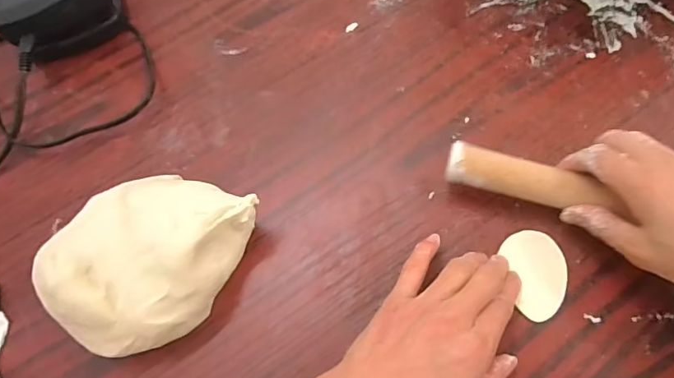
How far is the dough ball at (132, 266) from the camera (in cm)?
34.8
